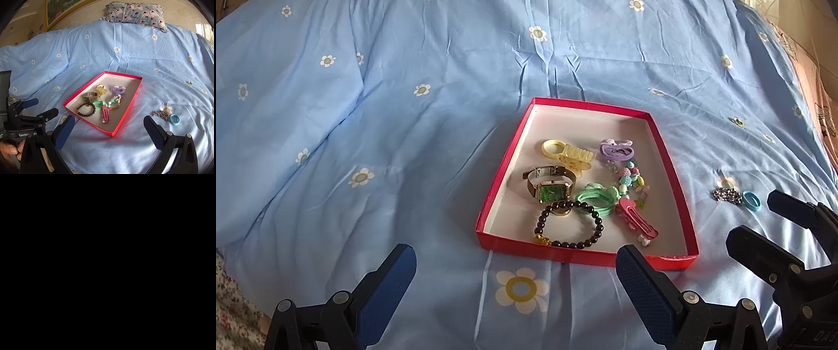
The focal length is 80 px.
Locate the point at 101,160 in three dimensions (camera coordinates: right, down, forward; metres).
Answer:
(-0.014, 0.140, 0.125)

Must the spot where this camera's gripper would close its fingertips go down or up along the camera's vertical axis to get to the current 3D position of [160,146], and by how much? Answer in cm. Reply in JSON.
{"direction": "down", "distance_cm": 1.9}

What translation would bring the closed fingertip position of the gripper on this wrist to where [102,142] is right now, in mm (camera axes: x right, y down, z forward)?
(-14, 79, 34)

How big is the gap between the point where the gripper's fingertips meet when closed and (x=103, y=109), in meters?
0.12

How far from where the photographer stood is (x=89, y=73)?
0.55 metres

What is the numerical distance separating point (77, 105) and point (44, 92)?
0.38 m

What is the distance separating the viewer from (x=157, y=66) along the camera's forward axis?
45.1cm

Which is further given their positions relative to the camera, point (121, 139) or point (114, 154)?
point (121, 139)

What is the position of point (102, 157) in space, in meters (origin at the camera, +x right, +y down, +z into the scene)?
(-0.012, 0.137, 0.129)

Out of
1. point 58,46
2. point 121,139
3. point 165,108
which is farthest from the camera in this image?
point 58,46

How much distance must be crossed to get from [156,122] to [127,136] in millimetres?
90

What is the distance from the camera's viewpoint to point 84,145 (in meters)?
0.16

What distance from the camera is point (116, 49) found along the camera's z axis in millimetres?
558

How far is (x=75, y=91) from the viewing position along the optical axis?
0.37 meters

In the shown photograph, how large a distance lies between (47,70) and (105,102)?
68.0 cm

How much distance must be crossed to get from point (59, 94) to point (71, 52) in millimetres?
570

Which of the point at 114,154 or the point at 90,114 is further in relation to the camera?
the point at 90,114

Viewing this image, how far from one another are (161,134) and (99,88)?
27.5 cm

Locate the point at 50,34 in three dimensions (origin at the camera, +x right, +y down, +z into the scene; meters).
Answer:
(-0.710, -0.687, 0.623)

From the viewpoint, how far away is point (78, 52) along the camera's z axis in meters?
0.71

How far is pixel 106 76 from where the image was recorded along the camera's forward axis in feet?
1.46

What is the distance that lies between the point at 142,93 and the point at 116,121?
0.16 m

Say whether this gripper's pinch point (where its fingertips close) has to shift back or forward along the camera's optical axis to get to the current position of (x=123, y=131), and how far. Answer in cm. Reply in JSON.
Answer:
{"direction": "forward", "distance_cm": 5.6}

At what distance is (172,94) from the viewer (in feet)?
0.85

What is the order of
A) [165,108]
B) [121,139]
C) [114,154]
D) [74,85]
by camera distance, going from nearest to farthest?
[114,154] < [121,139] < [165,108] < [74,85]

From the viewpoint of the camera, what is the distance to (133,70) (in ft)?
1.47

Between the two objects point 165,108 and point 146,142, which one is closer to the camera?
point 146,142
